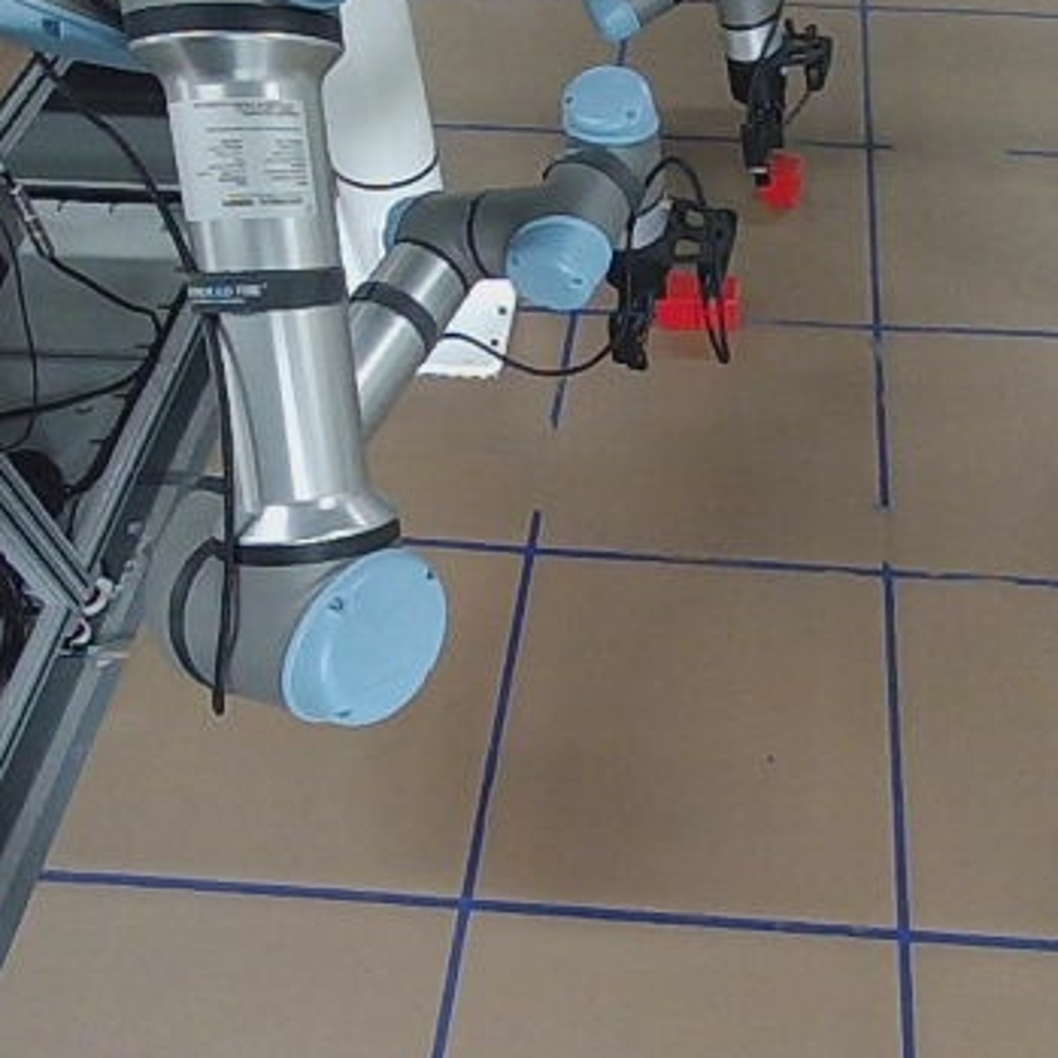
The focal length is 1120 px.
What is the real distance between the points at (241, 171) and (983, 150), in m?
1.365
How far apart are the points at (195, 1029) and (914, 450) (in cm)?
96.5
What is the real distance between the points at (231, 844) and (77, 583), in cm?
124.2
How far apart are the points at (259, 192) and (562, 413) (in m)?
0.760
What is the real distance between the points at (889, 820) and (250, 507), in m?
0.662
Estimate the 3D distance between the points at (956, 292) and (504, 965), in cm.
103.4
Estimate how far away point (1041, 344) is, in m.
1.449
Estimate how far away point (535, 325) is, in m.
1.459
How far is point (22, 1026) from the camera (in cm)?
96.1
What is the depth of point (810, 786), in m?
1.089
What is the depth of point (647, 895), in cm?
102.7
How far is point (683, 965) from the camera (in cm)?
99.2
